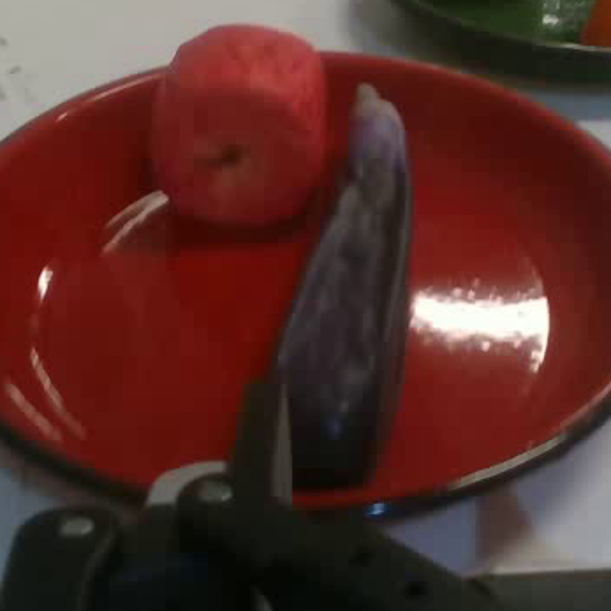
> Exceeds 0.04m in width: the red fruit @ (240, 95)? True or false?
true
